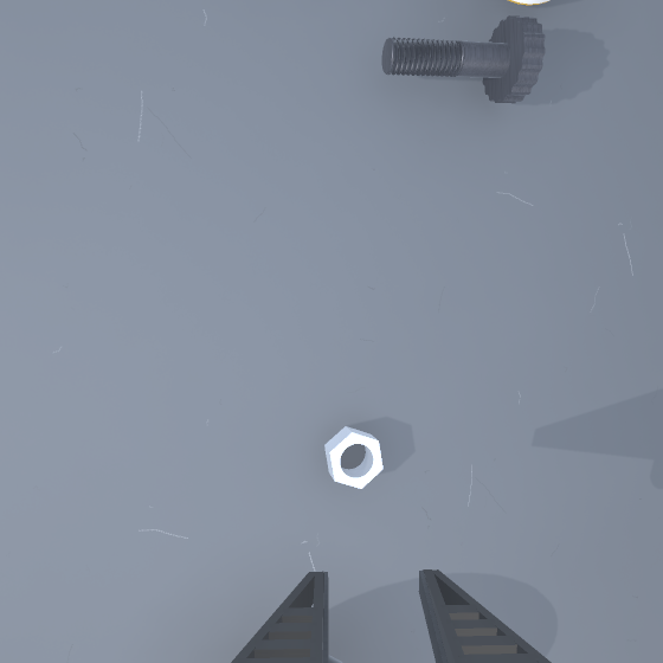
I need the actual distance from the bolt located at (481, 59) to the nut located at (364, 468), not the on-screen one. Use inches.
~6.2 inches
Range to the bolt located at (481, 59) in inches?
The camera is 7.0 inches from the bolt located at (481, 59).
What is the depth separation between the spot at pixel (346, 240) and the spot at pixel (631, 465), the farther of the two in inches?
Just about 1.3 inches.
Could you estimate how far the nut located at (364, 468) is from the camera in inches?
Approximately 7.5 inches.
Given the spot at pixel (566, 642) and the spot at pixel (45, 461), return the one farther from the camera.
It would be the spot at pixel (566, 642).
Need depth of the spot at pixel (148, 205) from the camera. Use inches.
Its depth is about 6.8 inches.
